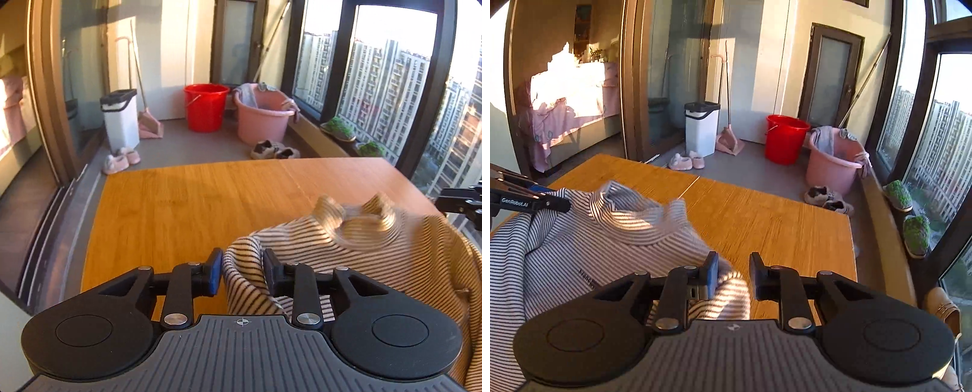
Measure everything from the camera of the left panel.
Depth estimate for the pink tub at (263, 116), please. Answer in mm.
1295 millimeters
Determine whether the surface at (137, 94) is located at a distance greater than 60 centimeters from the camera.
yes
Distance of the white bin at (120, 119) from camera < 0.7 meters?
no
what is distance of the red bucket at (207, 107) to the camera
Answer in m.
1.435 meters
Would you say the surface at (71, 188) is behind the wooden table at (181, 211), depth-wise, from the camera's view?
yes
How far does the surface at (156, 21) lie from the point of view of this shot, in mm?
1177 millimeters
